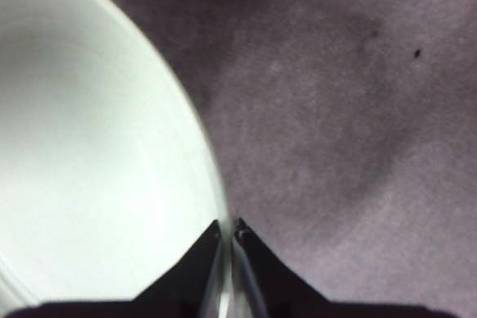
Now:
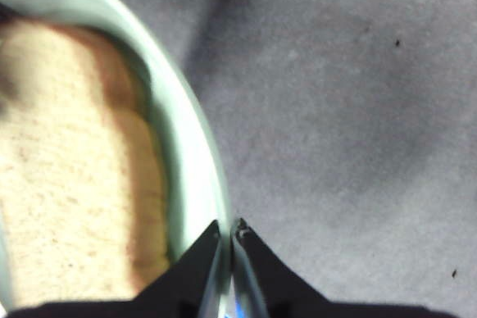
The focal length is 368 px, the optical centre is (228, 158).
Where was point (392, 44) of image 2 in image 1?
[410, 55]
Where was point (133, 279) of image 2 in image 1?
out of view
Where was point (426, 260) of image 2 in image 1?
out of view
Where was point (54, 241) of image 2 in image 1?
out of view
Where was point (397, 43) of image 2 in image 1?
[417, 53]
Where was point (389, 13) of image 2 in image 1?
[407, 10]
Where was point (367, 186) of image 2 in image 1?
[373, 242]
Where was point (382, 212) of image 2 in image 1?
[392, 276]
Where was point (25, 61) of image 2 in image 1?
out of view
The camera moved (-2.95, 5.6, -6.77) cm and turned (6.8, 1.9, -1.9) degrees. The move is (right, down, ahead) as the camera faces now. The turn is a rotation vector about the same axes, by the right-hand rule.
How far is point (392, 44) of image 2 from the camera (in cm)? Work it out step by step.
Match in image 1: (410, 55)
Lens distortion: small
Corrected for the turn = (410, 55) rotated by (-6.8, -1.9, 1.9) degrees = (393, 108)
Shift in y = 108 - 44 = 64 px
Pixels from centre = 108 - 158 = -50 px
Depth = (focal length * move down - pixels from centre * move ahead) / shift = (368 * 5.6 - (-50) * (-6.77)) / 64 = (2060.8 - 338.5) / 64 = 1722.3 / 64 = 26.9 cm
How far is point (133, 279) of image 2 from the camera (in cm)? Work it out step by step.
Match in image 1: out of view, so can't triangulate
Estimated depth ~ 16.7 cm
